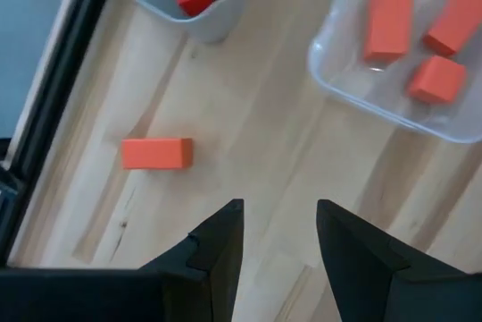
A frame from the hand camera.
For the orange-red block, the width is 3cm.
